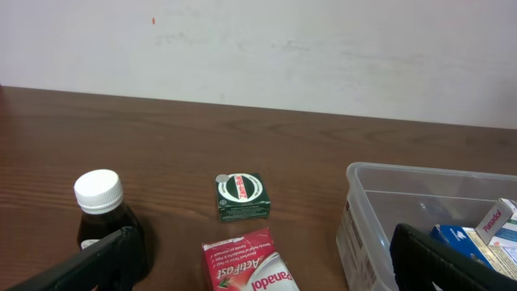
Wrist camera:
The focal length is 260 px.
How far is it from the fingertips to the white cap seen at (98, 187)? Tell me briefly.
Around 0.152 m, I'd say.
Which do the jaws come closer to, the small green box seen at (243, 199) or the bottle seen at (108, 215)? Tell me briefly.
The bottle.
What is the separation between the fingertips and the red Panadol packet seen at (246, 267)? Tell me briefly.
0.154 m away.
